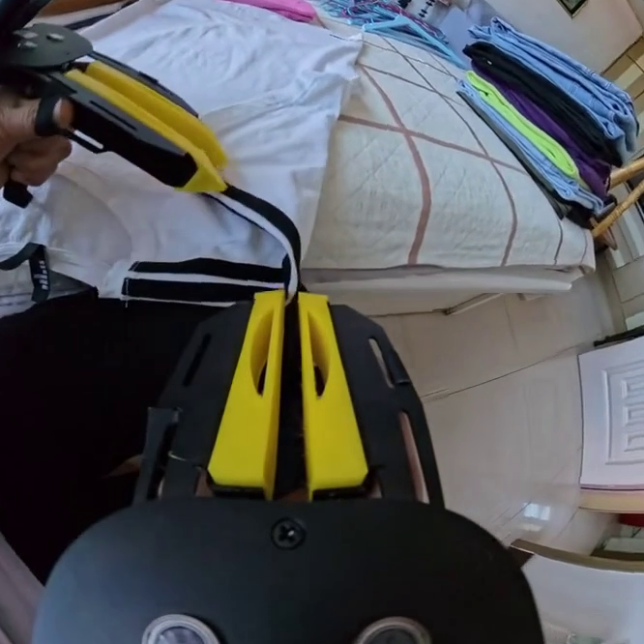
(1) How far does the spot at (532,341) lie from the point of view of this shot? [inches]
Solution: 50.6 inches
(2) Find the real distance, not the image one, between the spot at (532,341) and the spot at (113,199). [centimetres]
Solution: 177.8 centimetres
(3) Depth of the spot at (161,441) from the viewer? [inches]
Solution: 2.3 inches
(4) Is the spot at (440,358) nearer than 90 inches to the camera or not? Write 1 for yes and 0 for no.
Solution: 1
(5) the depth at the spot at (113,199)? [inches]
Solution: 7.1 inches
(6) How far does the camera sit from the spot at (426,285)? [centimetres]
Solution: 41.4 centimetres
